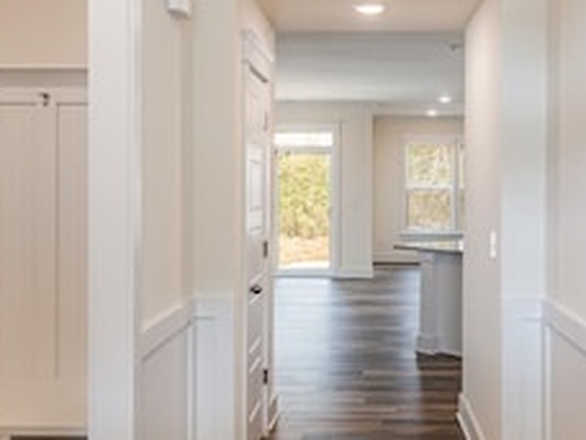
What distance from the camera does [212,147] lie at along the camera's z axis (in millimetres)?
3227

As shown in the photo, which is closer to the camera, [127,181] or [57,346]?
[127,181]

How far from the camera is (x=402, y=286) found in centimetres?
1021

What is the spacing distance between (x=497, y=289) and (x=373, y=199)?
8.79m

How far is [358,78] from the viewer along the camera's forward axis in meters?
8.61

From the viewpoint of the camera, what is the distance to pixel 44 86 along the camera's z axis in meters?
3.06

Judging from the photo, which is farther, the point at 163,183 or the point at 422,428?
the point at 422,428

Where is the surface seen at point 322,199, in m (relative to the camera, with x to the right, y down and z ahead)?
(0.53, -0.36, 11.85)

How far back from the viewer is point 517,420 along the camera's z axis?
3.16 meters

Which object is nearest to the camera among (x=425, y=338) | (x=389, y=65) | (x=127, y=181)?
(x=127, y=181)

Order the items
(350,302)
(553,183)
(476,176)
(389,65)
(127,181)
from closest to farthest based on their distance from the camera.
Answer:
1. (127,181)
2. (553,183)
3. (476,176)
4. (389,65)
5. (350,302)

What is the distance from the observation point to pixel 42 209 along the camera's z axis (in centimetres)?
309

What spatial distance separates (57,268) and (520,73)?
2125 millimetres

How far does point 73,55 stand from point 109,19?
2.25 feet

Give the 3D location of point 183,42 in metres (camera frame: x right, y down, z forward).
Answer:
(-0.44, -0.75, 3.03)

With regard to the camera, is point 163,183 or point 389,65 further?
point 389,65

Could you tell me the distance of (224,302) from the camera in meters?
3.25

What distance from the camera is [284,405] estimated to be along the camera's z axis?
192 inches

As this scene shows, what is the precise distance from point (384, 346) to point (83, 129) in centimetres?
423

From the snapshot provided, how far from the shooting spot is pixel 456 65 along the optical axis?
7509mm

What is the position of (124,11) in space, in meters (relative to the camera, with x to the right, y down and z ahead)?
(-0.54, -0.68, 2.37)

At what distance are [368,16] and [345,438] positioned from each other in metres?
2.40

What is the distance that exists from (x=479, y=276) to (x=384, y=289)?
6.33 m
